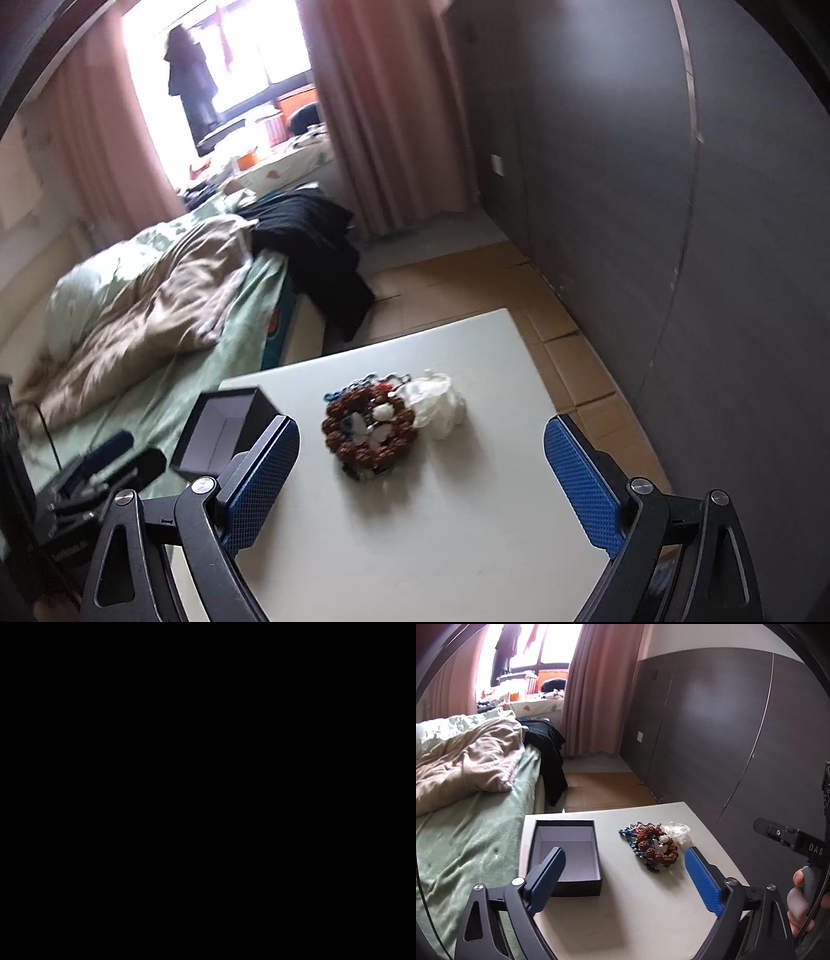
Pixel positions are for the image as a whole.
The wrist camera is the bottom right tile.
straight-line distance the white table at (x=636, y=903) to point (x=629, y=806) - 0.93 metres
straight-line distance point (x=665, y=866) to point (x=567, y=739) - 1.55 metres
straight-line distance point (x=545, y=755) to point (x=710, y=836) - 0.84 metres
